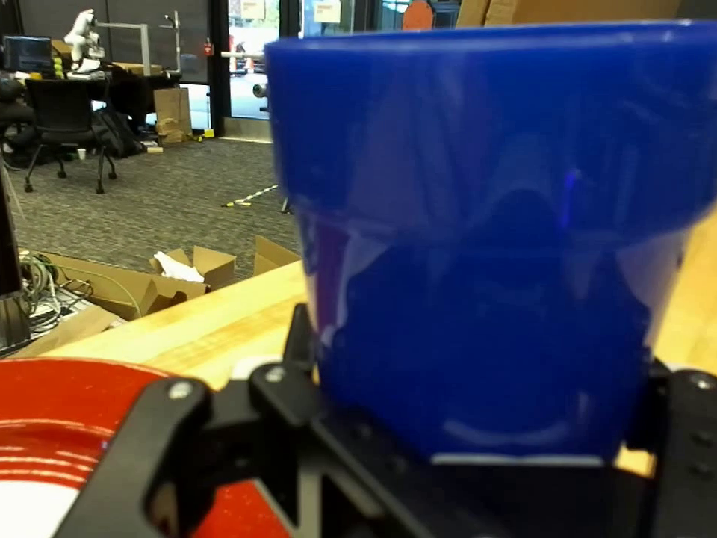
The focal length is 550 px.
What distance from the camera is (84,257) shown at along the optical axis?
3.010m

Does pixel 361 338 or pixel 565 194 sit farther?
pixel 361 338

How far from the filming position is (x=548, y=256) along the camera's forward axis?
0.081m

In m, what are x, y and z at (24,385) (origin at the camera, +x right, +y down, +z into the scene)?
(-0.145, 0.050, 0.235)

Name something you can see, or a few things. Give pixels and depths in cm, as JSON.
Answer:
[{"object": "blue cup", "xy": [513, 223], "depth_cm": 7.8}, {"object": "red plate", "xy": [118, 388], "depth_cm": 23.1}]

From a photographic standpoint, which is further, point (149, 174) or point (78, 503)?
point (149, 174)

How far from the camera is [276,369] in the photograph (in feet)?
0.387

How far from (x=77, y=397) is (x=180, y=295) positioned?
2.203 m

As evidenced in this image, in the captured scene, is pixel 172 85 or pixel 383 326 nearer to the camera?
pixel 383 326

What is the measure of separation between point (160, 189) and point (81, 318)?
259.7 centimetres

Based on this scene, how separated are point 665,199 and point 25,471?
0.232 meters

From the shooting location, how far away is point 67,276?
2446 millimetres

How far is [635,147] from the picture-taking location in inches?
2.86

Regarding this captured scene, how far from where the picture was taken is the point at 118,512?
7.9 cm

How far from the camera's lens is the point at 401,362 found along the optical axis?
9.7cm

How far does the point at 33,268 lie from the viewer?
220.4 cm

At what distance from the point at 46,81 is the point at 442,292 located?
5039 mm

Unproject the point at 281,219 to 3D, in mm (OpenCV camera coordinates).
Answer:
(-545, -354, 3883)
